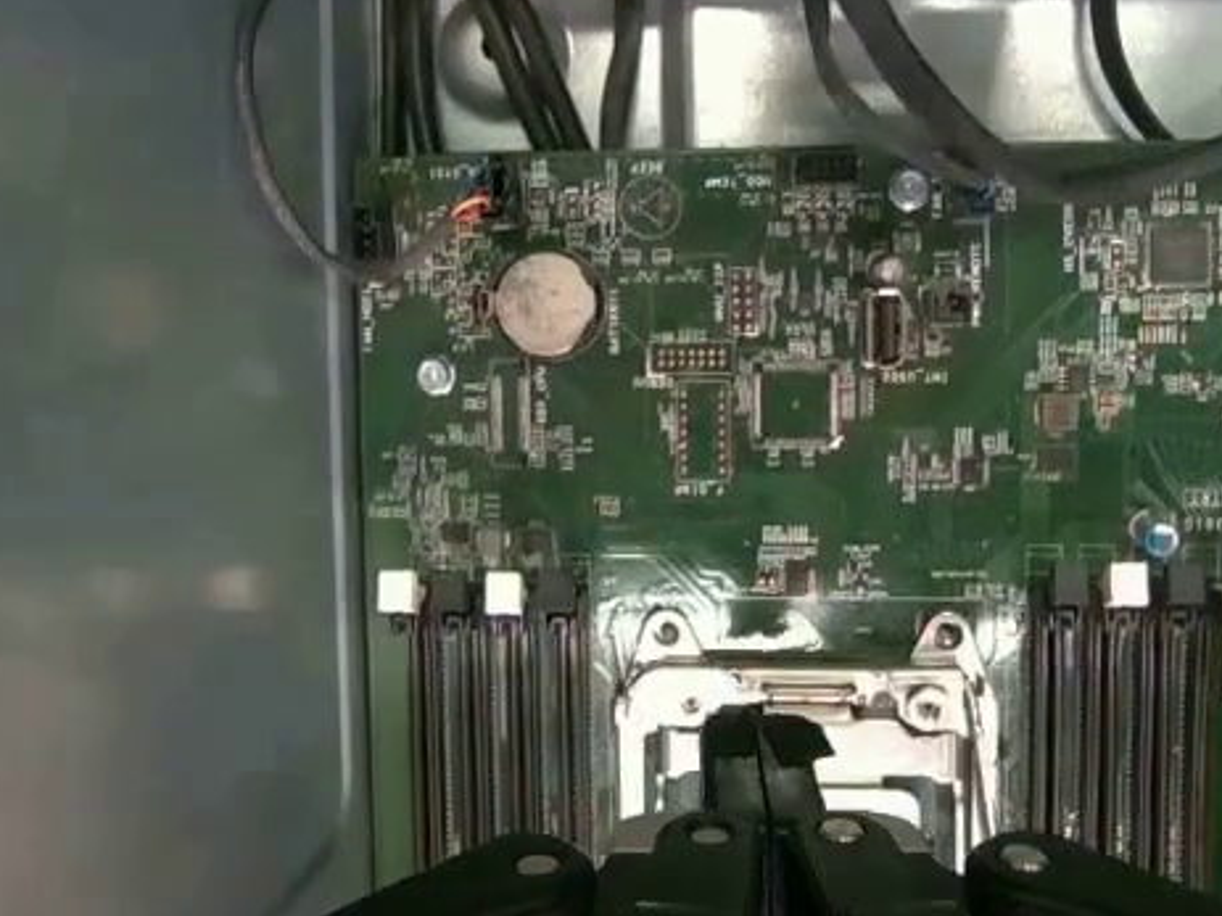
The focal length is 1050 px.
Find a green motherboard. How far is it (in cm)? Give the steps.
Position in the image: (1125, 518)
Edges: (949, 848), (953, 188)
Size in pixels = √((953 - 949)² + (848 - 188)²) = 660 px
Physical size ≈ 12.9 cm
Distance from the camera = focal length · physical size / size in pixels = 1050 · 12.9 / 660 = 20.5 cm
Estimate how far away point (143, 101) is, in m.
0.143
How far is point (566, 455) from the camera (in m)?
0.211
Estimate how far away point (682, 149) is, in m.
0.207
